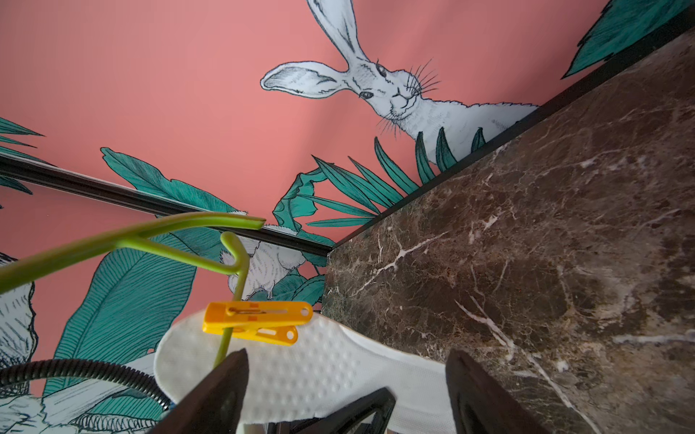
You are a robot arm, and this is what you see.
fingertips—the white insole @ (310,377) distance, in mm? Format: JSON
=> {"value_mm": 79}
